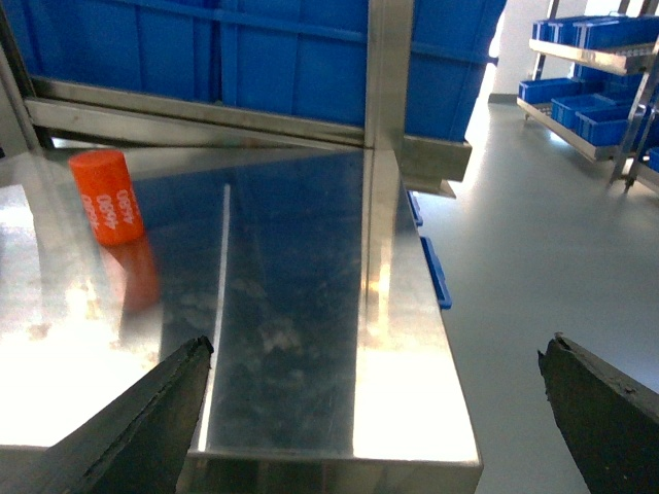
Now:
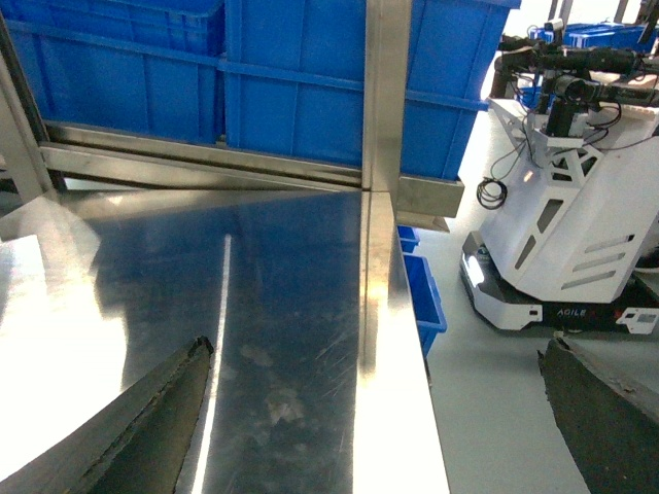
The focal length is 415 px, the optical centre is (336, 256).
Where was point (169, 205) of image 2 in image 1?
[161, 160]
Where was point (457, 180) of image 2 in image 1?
[464, 142]
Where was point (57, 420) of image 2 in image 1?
[23, 346]
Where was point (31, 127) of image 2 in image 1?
[16, 80]
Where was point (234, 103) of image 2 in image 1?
[230, 57]
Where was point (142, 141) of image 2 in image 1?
[134, 97]
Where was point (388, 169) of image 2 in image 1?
[392, 127]
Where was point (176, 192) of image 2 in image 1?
[169, 151]
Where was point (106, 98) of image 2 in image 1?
[97, 54]
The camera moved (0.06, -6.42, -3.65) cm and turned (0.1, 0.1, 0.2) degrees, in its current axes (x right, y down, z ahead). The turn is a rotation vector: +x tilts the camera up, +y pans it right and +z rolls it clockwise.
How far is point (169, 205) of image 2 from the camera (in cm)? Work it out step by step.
Match in image 1: (161, 160)
Lens distortion: small
Without the rotation = (161, 160) rotated by (-0.1, -0.1, -0.2) degrees = (160, 161)
Parallax in y = 161 − 205 = -44 px
Pixels from centre = 161 − 256 = -95 px
Depth = (focal length × move down − pixels from centre × move ahead) ÷ parallax = (415 × (-6.42) − (-95) × (-3.65)) ÷ (-44) = (-2664.3 − 346.75) ÷ (-44) = -3011.05 ÷ (-44) = 68.4 cm
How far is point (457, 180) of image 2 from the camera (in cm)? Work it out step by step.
Match in image 1: (464, 142)
Lens distortion: small
Without the rotation = (464, 142) rotated by (-0.1, -0.1, -0.2) degrees = (463, 142)
Parallax in y = 142 − 180 = -38 px
Pixels from centre = 142 − 256 = -114 px
Depth = (focal length × move down − pixels from centre × move ahead) ÷ parallax = (415 × (-6.42) − (-114) × (-3.65)) ÷ (-38) = (-2664.3 − 416.1) ÷ (-38) = -3080.4 ÷ (-38) = 81.1 cm
